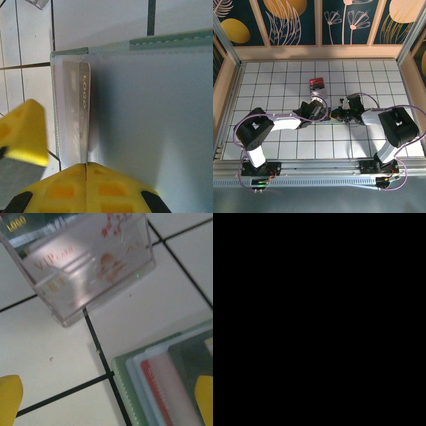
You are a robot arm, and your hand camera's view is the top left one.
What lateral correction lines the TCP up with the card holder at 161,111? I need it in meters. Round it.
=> Right 0.04 m
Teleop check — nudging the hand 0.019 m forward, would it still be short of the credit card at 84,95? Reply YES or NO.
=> YES
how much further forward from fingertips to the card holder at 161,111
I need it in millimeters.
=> 8 mm
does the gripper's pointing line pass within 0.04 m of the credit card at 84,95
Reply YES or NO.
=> YES
